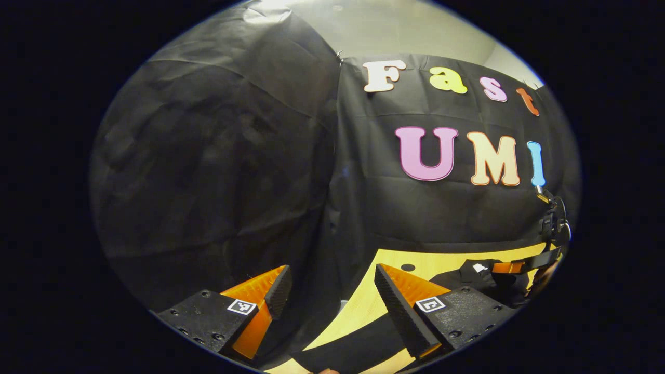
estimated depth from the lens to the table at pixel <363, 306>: 29.9 cm
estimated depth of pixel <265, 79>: 30.8 cm
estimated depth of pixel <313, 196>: 59.2 cm
